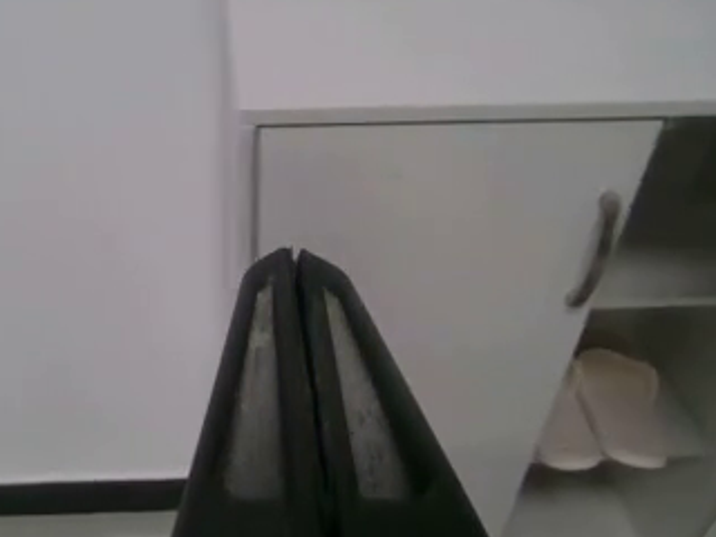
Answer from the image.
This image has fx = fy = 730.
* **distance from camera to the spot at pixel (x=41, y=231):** 70.0cm
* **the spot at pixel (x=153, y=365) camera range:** 83.5cm
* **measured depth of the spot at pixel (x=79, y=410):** 85.8cm
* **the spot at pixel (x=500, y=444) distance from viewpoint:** 60.6cm
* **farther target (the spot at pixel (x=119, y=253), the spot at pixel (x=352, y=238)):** The spot at pixel (x=119, y=253)
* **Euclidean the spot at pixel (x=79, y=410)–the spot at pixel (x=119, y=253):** 24.7cm
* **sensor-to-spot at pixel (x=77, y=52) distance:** 60.9cm
